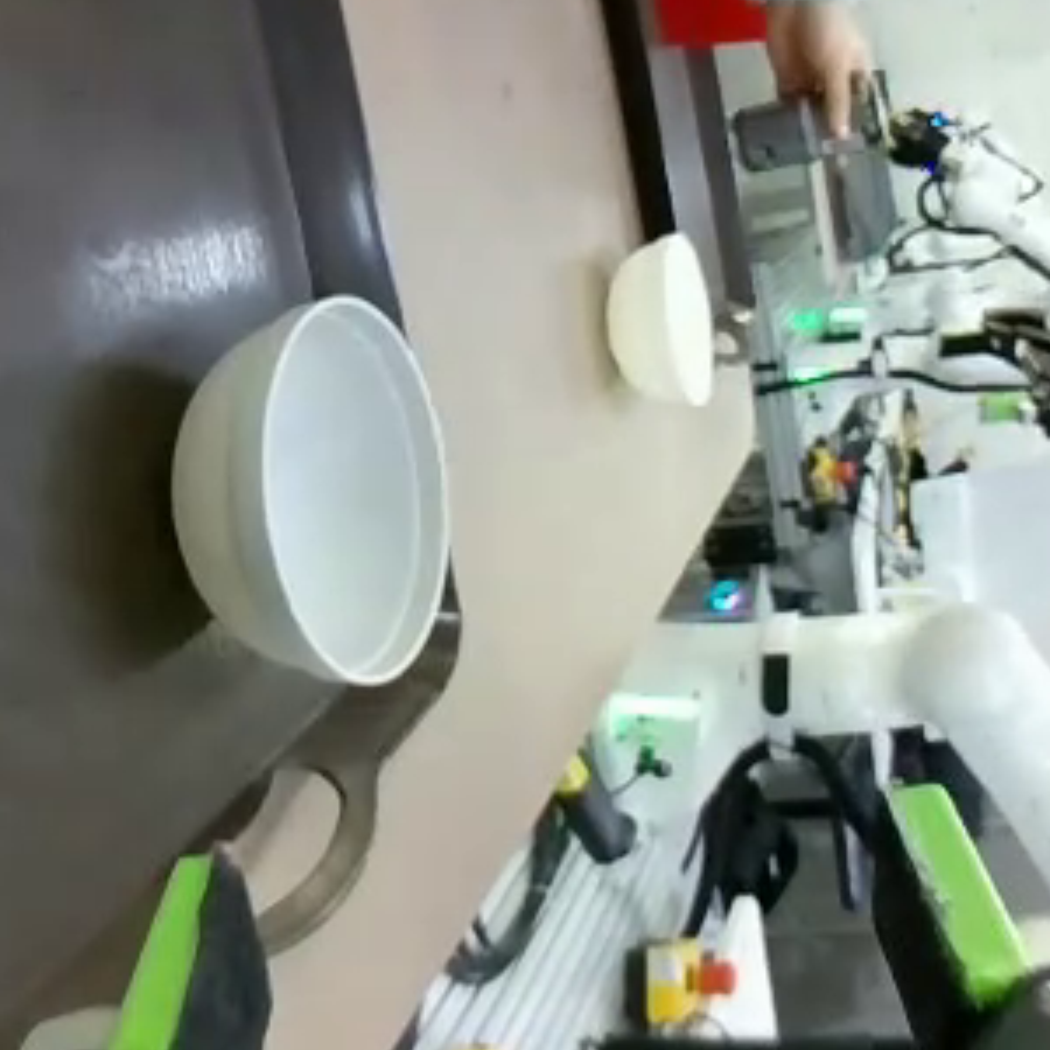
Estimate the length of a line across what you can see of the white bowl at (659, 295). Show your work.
Physical span ≈ 9.9 cm
Opposite edges: (659, 239), (659, 397)
Span in pixels = 397 - 239 = 158 px
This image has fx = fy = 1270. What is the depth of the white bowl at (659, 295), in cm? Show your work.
Depth = focal length × physical span / span in pixels = 1270 × 9.9 / 158 = 79.6 cm
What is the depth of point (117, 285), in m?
0.346
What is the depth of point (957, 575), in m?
2.847
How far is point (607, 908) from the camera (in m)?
1.129
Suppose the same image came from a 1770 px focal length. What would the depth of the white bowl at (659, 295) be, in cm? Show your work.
Depth = focal length × physical span / span in pixels = 1770 × 9.9 / 158 = 110.9 cm
